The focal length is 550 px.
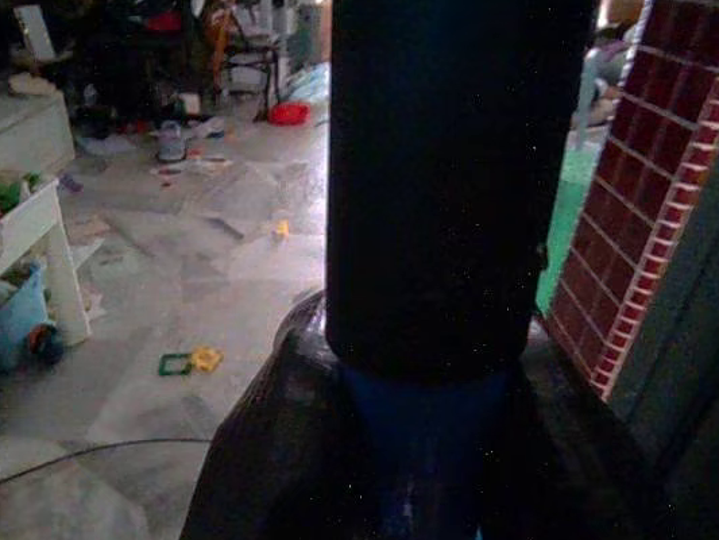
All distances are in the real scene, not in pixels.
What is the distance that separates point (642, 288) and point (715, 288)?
0.208 ft

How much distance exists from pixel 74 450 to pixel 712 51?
115.0 cm

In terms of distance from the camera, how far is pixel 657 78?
1.851 ft

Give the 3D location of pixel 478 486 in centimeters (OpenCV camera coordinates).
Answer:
(1.6, 2.9, 7.3)

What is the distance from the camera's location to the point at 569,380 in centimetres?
6.7

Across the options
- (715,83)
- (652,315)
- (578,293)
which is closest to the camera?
(715,83)

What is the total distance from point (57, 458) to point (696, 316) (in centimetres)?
106.6

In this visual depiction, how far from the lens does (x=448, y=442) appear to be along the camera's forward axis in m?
0.067

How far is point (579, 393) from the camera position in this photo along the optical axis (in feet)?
0.212

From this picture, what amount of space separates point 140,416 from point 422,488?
1181 millimetres

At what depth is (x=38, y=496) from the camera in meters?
0.954

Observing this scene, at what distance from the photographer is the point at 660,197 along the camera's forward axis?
1.799 ft

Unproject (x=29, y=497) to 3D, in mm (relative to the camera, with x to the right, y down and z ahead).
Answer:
(-579, 398, 950)

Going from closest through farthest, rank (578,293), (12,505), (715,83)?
(715,83), (578,293), (12,505)

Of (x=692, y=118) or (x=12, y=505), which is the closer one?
(x=692, y=118)

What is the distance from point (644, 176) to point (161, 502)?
2.988 feet

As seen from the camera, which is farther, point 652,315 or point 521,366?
point 652,315

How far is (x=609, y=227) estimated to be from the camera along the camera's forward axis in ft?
2.093

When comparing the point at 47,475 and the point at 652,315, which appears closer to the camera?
the point at 652,315

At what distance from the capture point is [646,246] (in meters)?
0.565

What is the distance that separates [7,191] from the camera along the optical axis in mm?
1044

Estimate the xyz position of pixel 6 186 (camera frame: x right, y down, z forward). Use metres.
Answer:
(-0.679, -0.159, 1.054)

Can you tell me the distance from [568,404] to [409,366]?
0.019 metres
